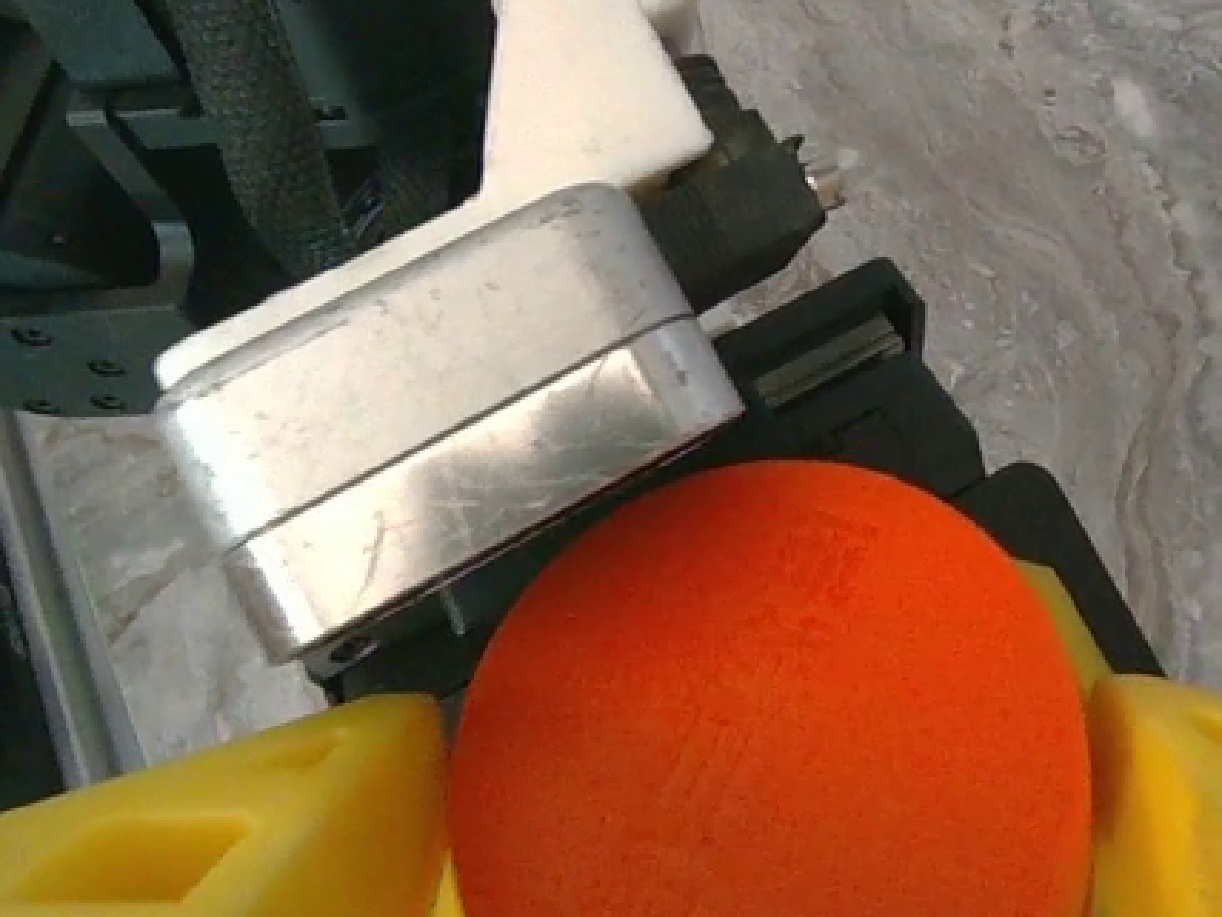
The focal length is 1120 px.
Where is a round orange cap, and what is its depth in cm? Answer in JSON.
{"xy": [775, 727], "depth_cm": 8.4}
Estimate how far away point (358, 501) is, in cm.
8.4
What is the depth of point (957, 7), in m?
0.491
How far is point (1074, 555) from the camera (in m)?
0.141
